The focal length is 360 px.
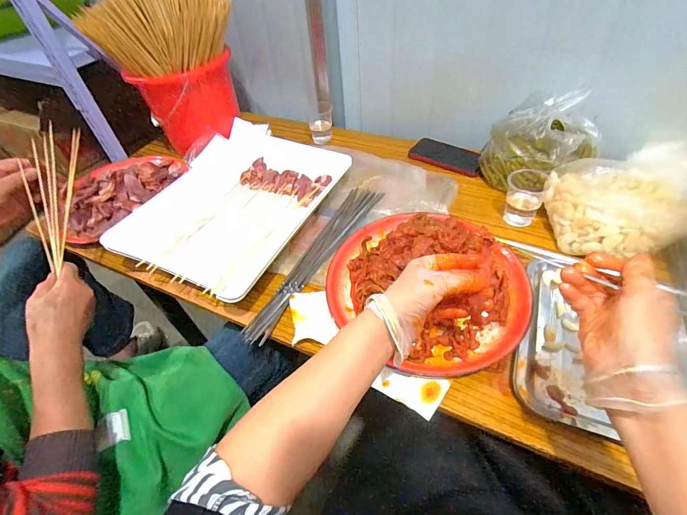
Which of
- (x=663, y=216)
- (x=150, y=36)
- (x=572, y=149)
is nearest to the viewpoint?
(x=663, y=216)

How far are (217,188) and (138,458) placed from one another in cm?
47.4

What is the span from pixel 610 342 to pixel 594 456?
0.172 m

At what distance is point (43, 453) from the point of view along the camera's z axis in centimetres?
43.1

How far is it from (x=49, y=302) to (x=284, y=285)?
317 millimetres

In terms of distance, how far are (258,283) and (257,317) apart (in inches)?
2.78

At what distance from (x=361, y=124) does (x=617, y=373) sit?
32.23 inches

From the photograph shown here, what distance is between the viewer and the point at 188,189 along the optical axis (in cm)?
67.6

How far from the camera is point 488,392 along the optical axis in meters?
0.445

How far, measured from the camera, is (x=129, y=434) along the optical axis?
1.791 feet

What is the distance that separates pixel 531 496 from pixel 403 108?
789mm

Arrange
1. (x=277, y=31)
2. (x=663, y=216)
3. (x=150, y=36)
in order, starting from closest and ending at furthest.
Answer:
1. (x=663, y=216)
2. (x=150, y=36)
3. (x=277, y=31)

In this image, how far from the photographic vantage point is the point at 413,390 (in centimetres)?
45.0

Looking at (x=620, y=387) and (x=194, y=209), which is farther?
(x=194, y=209)

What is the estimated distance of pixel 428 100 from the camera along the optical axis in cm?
82.8

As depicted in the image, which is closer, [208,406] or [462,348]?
[462,348]

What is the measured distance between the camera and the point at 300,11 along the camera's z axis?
2.735 feet

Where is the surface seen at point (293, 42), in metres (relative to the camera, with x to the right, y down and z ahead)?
(-0.127, -0.541, 0.897)

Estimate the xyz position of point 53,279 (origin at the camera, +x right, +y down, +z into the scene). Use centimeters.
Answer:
(-42.7, 3.2, 52.5)

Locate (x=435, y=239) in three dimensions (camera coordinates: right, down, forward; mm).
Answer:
(136, -27, 524)

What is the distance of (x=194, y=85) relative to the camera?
0.757m

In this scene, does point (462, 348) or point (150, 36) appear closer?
point (462, 348)

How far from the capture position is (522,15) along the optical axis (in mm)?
665
